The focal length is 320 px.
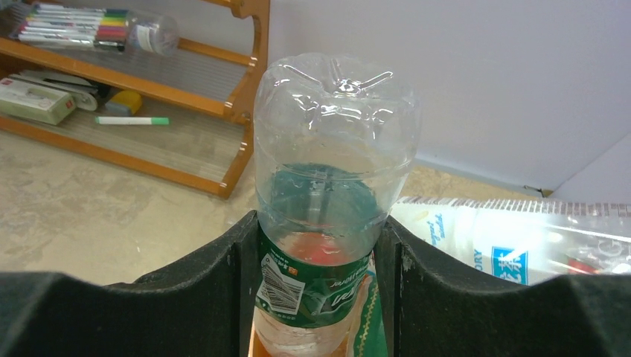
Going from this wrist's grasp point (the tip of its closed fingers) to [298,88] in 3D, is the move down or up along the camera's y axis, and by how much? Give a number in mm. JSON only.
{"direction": "up", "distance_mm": 50}

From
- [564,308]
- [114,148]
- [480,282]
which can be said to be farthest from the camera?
[114,148]

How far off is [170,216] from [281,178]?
45.7 cm

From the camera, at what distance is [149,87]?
17.55 inches

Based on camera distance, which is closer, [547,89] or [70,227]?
[70,227]

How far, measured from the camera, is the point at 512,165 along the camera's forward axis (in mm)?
666

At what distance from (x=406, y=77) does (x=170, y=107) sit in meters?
0.459

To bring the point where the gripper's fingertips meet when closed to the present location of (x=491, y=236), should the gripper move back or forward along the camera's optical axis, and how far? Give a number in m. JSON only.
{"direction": "forward", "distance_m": 0.027}

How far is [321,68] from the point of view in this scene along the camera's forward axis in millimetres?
127

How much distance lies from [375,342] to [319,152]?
0.117 m

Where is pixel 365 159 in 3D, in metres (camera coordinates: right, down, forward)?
(0.015, -0.008, 0.113)

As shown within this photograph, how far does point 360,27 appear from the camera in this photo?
0.505 metres

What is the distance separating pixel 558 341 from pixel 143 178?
23.63 inches

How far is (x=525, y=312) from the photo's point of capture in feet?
0.139

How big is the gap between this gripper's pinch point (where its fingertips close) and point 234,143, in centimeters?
50.5

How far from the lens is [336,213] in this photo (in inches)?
4.47

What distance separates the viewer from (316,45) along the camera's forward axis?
54.1 centimetres

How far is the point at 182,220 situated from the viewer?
50.6 centimetres

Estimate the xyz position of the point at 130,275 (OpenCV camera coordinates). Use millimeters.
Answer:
(-265, 129, 442)

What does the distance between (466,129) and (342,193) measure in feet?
1.919

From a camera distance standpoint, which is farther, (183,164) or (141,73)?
(183,164)

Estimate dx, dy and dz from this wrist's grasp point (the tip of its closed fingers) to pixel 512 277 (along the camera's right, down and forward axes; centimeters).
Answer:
(10.1, 3.4, 1.7)

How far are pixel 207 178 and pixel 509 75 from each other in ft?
1.745

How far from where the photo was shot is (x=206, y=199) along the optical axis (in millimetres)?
536

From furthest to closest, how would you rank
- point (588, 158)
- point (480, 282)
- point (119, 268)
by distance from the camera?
point (588, 158), point (119, 268), point (480, 282)

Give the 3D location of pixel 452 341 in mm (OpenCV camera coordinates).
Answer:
(25, 31, 62)
